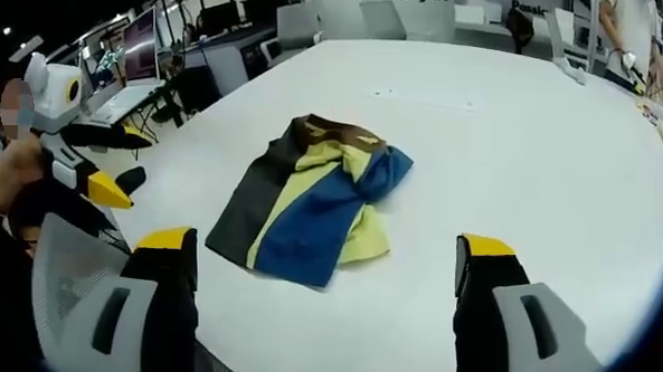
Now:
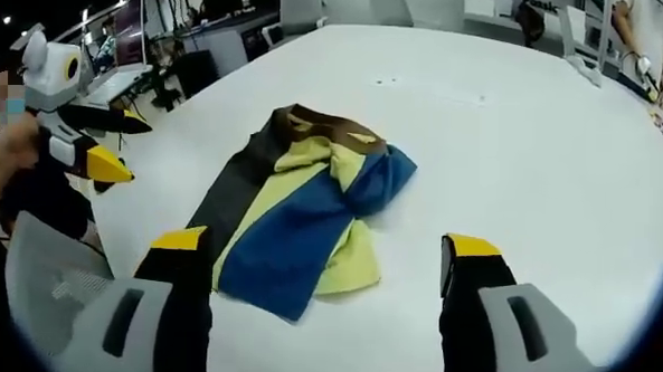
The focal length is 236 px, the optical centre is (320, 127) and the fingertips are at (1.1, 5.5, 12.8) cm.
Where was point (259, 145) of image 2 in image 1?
[280, 149]
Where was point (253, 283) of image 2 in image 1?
[284, 261]
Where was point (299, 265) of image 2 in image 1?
[322, 243]
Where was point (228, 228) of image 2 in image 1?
[258, 219]
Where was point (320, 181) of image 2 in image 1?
[335, 176]
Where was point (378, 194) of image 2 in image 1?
[383, 183]
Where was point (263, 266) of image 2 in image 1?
[292, 246]
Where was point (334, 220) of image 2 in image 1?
[349, 206]
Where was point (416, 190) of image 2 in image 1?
[414, 181]
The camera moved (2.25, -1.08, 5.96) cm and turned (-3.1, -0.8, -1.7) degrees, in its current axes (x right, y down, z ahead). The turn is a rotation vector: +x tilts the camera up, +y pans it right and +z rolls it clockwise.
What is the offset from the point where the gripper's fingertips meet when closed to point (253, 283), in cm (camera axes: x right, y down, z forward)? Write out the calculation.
Same point in image 1: (284, 261)
Lens distortion: too large to triangulate
Estimated depth ~ 17.8 cm
Right of the camera ~ -6.2 cm
Down from the camera ~ 14.5 cm
Offset = (right, down, depth) - fingertips = (-6.2, 14.5, 17.8) - (1.1, 5.5, 12.8) = (-7.3, 9.0, 5.0) cm
Between the fingers? no
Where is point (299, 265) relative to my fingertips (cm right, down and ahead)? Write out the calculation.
Same point in image 1: (322, 243)
Lens distortion: too large to triangulate
Estimated depth ~ 18.5 cm
Right of the camera ~ -1.9 cm
Down from the camera ~ 12.4 cm
Offset = (right, down, depth) - fingertips = (-1.9, 12.4, 18.5) - (1.1, 5.5, 12.8) = (-3.0, 6.9, 5.7) cm
Between the fingers? no
